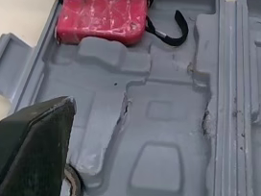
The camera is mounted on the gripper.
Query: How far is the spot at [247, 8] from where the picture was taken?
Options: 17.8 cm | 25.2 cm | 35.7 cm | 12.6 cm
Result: 25.2 cm
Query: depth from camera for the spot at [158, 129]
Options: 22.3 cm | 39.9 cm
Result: 22.3 cm
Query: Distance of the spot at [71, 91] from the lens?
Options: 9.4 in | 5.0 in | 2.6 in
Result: 9.4 in
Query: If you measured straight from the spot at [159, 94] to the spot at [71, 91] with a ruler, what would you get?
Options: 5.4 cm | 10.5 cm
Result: 5.4 cm
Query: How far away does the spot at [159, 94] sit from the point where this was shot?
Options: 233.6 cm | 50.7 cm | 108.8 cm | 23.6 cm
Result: 23.6 cm
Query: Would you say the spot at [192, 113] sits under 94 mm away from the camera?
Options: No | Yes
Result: No
